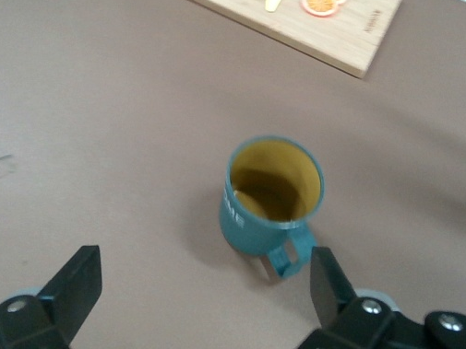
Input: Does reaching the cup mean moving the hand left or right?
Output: right
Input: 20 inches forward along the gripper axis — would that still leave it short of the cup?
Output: no
